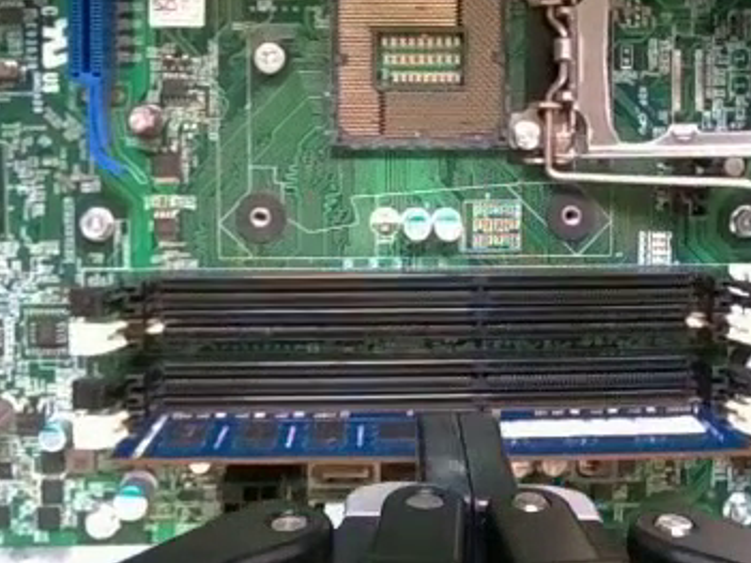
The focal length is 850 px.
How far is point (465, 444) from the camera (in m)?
0.144
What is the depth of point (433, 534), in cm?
10.4
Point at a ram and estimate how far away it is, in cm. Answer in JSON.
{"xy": [373, 435], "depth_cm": 18.7}
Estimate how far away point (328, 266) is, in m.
0.204
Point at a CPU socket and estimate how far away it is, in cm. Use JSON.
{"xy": [420, 61], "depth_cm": 20.2}
